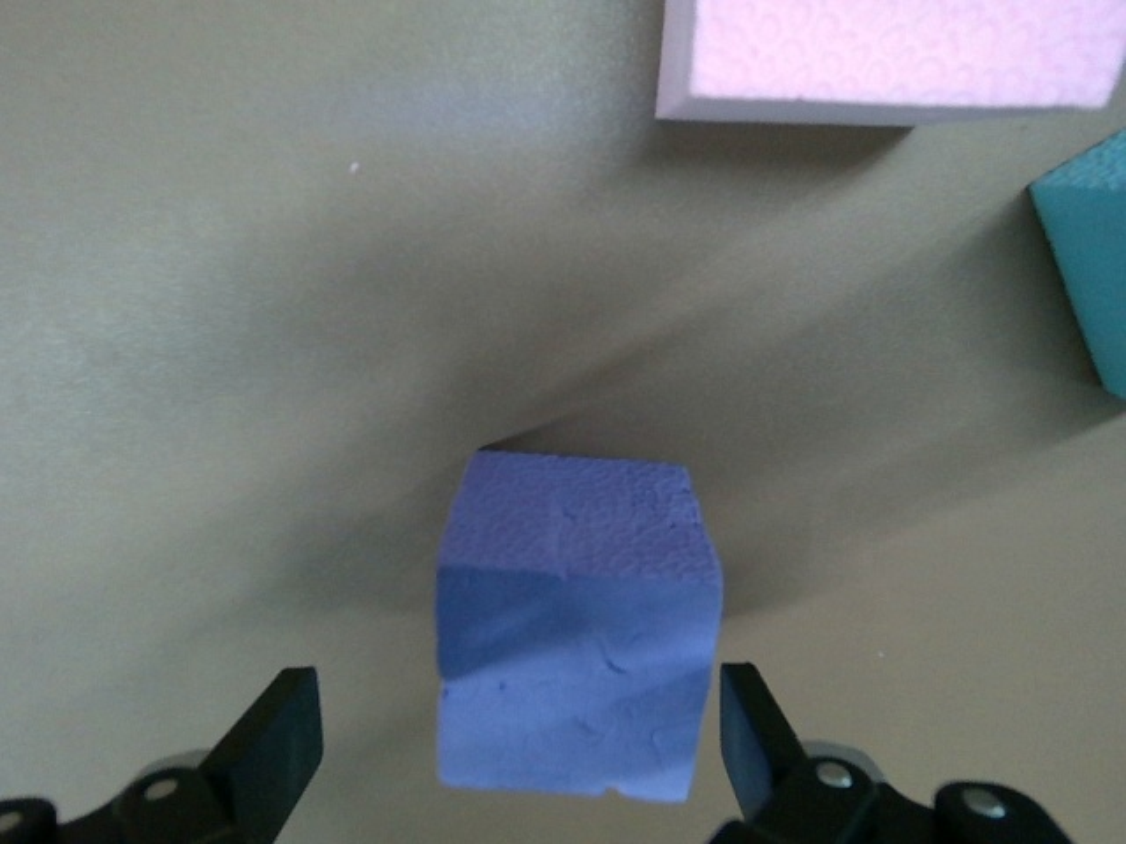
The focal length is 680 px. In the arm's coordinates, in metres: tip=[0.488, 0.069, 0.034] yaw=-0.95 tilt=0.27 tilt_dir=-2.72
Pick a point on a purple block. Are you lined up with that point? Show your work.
Purple block: pixel (581, 584)
Spot straight below the gripper: (522, 672)
Error right in the image ≈ 0.015 m
Error up in the image ≈ 0.037 m
Image right, in the arm's axes = (cos(yaw), sin(yaw)) = (cos(-0.95), sin(-0.95)) = (0.582, -0.813)
Image up, in the arm's axes = (-sin(yaw), cos(yaw)) = (0.813, 0.582)
Move = error right × image right + error up × image up = 0.015 × (0.582, -0.813) + 0.037 × (0.813, 0.582) = (0.039, 0.009) m
Target = tip + move = (0.488, 0.069) + (0.039, 0.009) = (0.527, 0.078) m
Distance to move = √(0.039² + 0.009²) = 0.040 m
Lined up (within 0.02 m)? 0.040 ≥ 0.02, so no
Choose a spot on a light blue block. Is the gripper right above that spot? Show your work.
Light blue block: pixel (1081, 197)
Spot straight below the gripper: (522, 672)
Error right in the image ≈ 0.119 m
Error up in the image ≈ 0.107 m
Image right, in the arm's axes = (cos(yaw), sin(yaw)) = (cos(-0.95), sin(-0.95)) = (0.582, -0.813)
Image up, in the arm's axes = (-sin(yaw), cos(yaw)) = (0.813, 0.582)
Move = error right × image right + error up × image up = 0.119 × (0.582, -0.813) + 0.107 × (0.813, 0.582) = (0.156, -0.034) m
Target = tip + move = (0.488, 0.069) + (0.156, -0.034) = (0.644, 0.035) m
Distance to move = √(0.156² + (-0.034)²) = 0.160 m
Lined up (within 0.02 m)? 0.160 ≥ 0.02, so no
